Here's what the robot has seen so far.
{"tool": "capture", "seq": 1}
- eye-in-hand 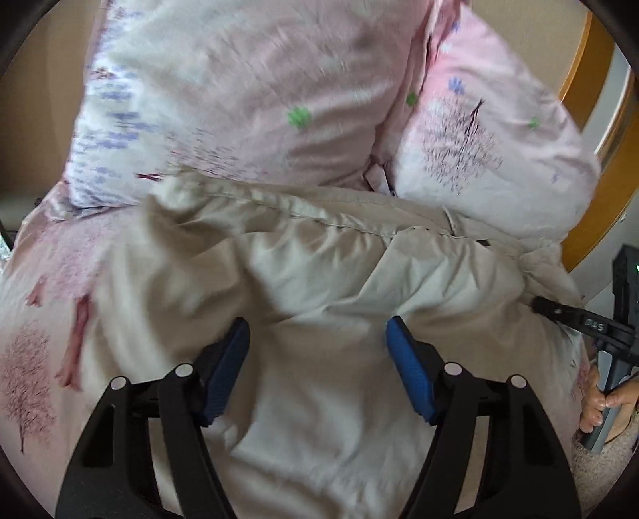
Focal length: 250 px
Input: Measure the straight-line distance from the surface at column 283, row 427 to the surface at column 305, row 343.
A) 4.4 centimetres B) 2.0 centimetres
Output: A
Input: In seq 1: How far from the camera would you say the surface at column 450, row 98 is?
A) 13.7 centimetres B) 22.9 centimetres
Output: B
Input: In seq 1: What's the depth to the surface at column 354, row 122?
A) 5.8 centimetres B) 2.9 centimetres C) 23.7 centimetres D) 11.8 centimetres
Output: C
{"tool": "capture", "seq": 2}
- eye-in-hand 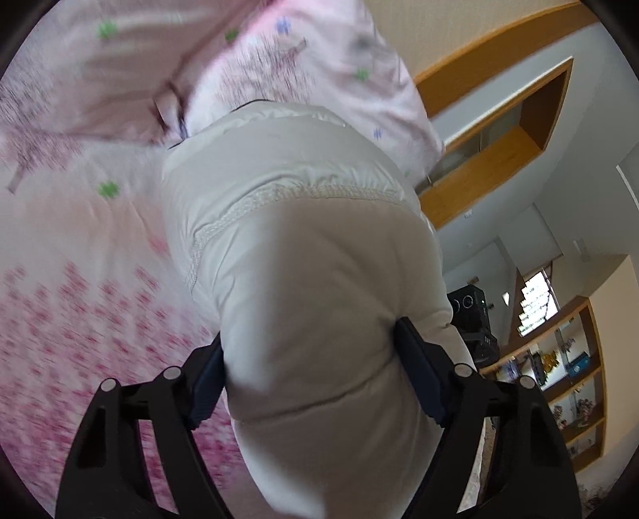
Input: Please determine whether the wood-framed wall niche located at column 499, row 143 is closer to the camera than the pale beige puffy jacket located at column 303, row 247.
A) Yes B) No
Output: B
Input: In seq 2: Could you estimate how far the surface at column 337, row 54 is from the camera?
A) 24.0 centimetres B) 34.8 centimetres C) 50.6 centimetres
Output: A
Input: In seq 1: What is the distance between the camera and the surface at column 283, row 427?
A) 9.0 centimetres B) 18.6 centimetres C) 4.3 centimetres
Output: A
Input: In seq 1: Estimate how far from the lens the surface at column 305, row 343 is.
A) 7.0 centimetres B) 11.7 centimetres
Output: B
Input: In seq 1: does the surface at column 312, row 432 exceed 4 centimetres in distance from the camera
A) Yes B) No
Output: A
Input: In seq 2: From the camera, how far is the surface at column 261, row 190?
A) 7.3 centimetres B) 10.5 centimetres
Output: B
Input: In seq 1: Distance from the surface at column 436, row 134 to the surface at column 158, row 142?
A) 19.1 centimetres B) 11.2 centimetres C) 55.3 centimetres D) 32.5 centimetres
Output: D
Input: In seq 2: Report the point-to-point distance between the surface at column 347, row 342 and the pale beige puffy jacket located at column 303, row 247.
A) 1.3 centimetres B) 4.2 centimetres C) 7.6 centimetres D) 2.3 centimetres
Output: B
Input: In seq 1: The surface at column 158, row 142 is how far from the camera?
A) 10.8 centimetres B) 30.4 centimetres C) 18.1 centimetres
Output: C
